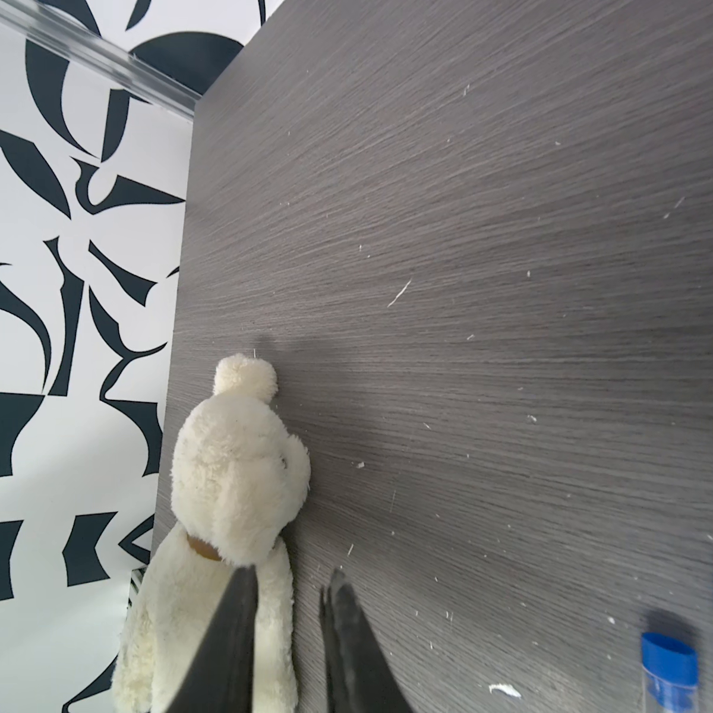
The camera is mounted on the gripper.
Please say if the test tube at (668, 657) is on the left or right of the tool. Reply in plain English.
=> Aligning the TCP with the test tube at (668, 657) requires a shift to the right.
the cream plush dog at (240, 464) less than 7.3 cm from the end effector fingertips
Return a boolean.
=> False
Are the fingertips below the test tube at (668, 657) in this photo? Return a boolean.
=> False.
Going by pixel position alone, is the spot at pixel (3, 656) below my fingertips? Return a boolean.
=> True.
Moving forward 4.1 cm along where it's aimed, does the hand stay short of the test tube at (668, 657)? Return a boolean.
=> False
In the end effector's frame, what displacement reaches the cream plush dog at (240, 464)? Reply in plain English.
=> In the end effector's own frame, reaching the cream plush dog at (240, 464) takes a move of 4.2 cm left, 8.7 cm down and 14.4 cm forward.
